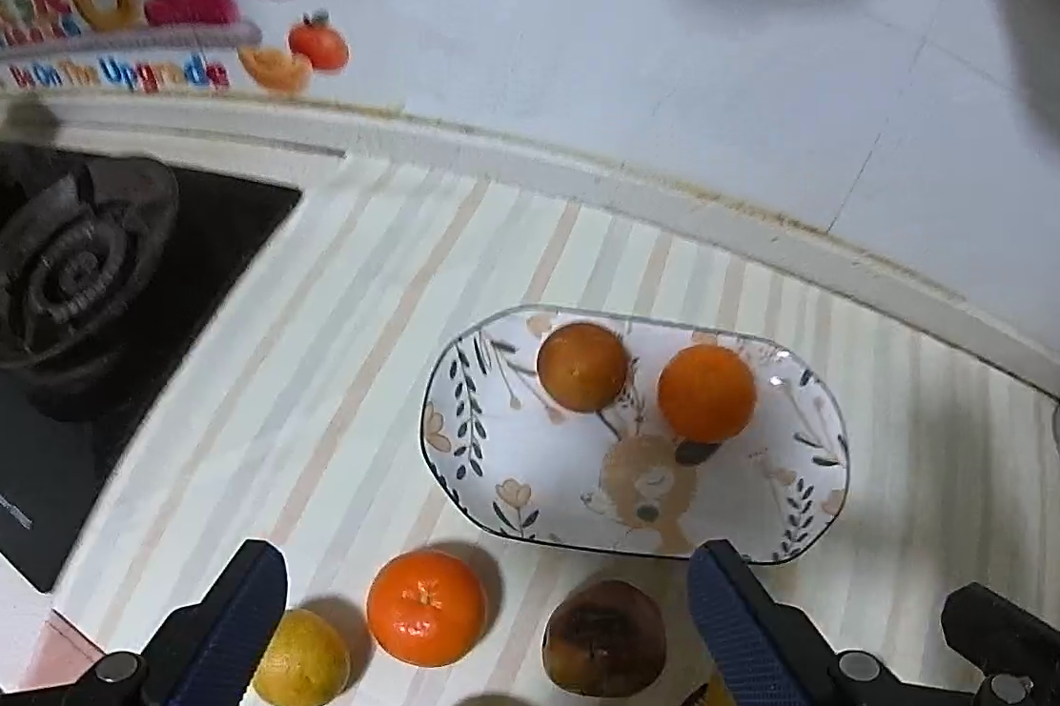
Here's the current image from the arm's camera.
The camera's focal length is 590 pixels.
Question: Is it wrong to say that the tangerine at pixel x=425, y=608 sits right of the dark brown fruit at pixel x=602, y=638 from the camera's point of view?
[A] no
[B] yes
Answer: [B]

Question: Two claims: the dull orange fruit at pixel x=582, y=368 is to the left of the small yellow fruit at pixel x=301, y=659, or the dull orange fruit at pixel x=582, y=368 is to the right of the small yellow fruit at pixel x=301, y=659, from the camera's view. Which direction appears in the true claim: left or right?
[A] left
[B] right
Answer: [B]

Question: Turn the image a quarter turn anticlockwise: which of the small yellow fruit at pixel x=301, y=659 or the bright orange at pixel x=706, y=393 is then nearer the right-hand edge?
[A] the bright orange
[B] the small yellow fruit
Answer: [B]

